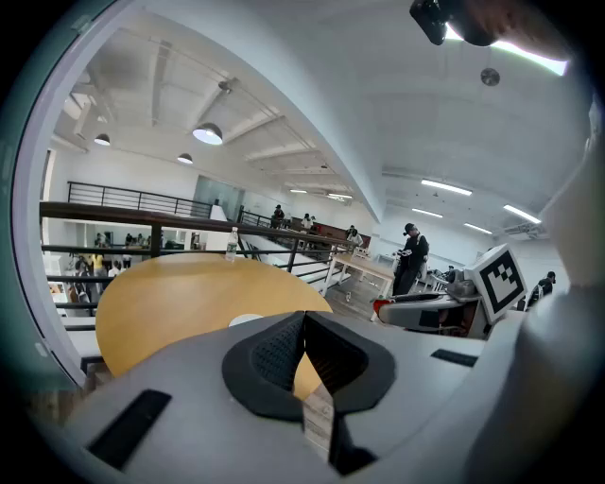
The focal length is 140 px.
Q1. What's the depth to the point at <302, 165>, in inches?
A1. It's roughly 197.1 inches from the lens.

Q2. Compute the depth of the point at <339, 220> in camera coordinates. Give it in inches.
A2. Somewhere near 244.8 inches.

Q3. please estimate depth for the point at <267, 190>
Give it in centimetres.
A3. Roughly 672.1 centimetres from the viewpoint.

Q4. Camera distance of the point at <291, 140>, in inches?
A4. The camera is 147.8 inches from the point at <291, 140>.

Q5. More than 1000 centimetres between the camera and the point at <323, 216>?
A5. No.

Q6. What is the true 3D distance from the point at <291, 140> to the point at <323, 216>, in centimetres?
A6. Approximately 355.1 centimetres.

